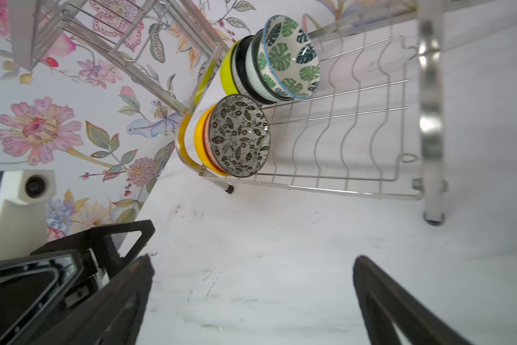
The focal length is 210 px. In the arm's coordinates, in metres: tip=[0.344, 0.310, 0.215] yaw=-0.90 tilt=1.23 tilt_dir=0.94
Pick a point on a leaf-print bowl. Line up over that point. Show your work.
Leaf-print bowl: at (286, 51)
Going straight down, the gripper lands at: (362, 300)
Offset right in the image ≈ 0.010 m (measured in the arm's xy plane; from this camera angle, the point appears left of the landing spot)
Offset up in the image ≈ 0.329 m
Image right, in the arm's axes = (cos(yaw), sin(yaw)) = (cos(-0.90), sin(-0.90)) = (0.622, -0.783)
Image up, in the arm's axes = (-sin(yaw), cos(yaw)) = (0.783, 0.622)
Move = offset right · image right + offset up · image up = 0.010 · (0.622, -0.783) + 0.329 · (0.783, 0.622) = (0.264, 0.197) m
Target = tip + move = (0.344, 0.310) + (0.264, 0.197) = (0.608, 0.507) m
Distance to move = √(0.264² + 0.197²) = 0.329 m
Already lined up (within 0.02 m)? 0.329 ≥ 0.02, so no
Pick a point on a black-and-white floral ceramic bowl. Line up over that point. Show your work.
Black-and-white floral ceramic bowl: at (239, 127)
Going straight down, the gripper lands at: (362, 300)
Offset right in the image ≈ -0.103 m
Offset up in the image ≈ 0.235 m
Image right, in the arm's axes = (cos(yaw), sin(yaw)) = (cos(-0.90), sin(-0.90)) = (0.622, -0.783)
Image up, in the arm's axes = (-sin(yaw), cos(yaw)) = (0.783, 0.622)
Move = offset right · image right + offset up · image up = -0.103 · (0.622, -0.783) + 0.235 · (0.783, 0.622) = (0.120, 0.227) m
Target = tip + move = (0.344, 0.310) + (0.120, 0.227) = (0.464, 0.537) m
Distance to move = √(0.120² + 0.227²) = 0.257 m
Already lined up (within 0.02 m)? 0.257 ≥ 0.02, so no
